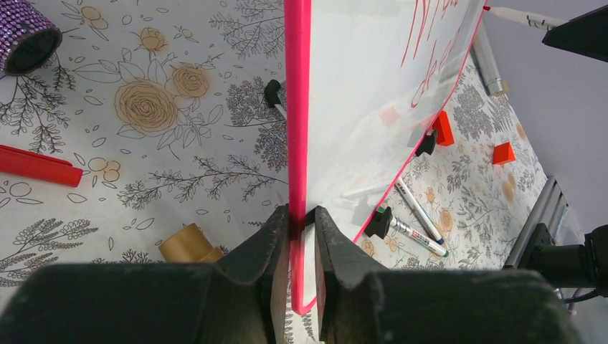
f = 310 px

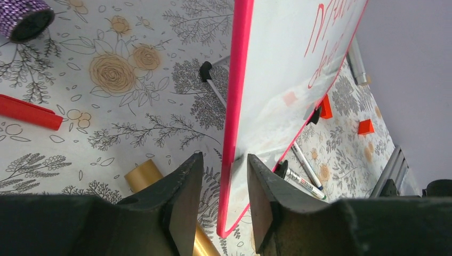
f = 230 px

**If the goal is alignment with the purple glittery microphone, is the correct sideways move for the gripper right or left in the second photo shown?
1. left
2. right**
1

